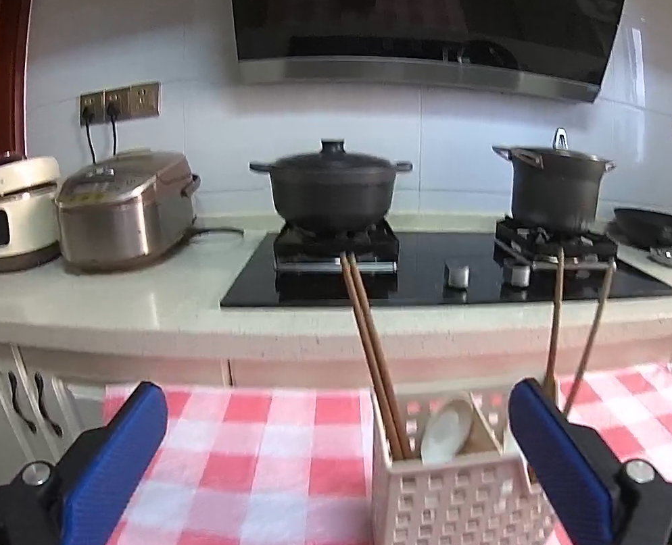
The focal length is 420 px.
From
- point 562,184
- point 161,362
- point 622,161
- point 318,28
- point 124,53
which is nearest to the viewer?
point 161,362

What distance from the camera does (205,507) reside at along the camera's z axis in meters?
0.343

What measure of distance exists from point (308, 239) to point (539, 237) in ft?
1.412

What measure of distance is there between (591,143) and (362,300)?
1.092 meters

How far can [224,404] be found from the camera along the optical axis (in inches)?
20.26

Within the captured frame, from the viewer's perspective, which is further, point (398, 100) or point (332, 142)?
point (398, 100)

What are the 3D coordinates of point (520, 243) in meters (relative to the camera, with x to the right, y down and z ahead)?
(0.360, -0.056, 0.761)

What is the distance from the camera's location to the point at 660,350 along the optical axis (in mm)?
541

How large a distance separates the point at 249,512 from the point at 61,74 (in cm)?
123.4

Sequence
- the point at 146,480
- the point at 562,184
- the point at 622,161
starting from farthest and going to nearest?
the point at 622,161 → the point at 562,184 → the point at 146,480

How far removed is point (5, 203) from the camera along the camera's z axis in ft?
2.206

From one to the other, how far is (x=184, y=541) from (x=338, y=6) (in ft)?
3.050

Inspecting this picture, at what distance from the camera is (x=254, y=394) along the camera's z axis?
53.7 centimetres

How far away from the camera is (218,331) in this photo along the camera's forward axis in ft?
1.658

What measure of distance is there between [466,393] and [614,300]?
0.455m

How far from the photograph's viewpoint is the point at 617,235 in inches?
39.21

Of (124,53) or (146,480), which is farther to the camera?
(124,53)

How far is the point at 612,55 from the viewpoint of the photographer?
3.026 feet

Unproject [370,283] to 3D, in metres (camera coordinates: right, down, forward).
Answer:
(0.054, 0.018, 0.652)

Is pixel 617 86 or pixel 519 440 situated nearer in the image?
pixel 519 440

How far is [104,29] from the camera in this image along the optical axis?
0.897 meters

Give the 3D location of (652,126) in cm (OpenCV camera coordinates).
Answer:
(100.3, -46.1, 98.3)

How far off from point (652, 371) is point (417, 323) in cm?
42.2
